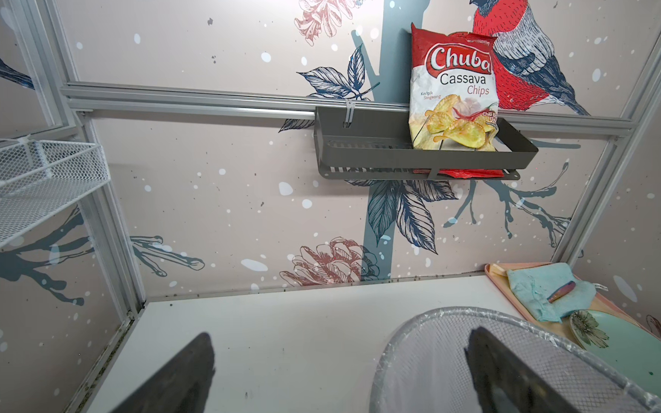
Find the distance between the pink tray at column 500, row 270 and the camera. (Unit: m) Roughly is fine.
Maybe 0.71 m.
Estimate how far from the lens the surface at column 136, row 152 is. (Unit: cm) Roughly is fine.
49 cm or so.
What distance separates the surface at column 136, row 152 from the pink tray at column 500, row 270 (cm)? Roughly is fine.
92 cm or so.
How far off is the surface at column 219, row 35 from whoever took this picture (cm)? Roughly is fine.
About 44 cm.
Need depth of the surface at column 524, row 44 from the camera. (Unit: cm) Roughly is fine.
Somewhere near 53 cm.
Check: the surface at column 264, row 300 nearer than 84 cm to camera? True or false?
True
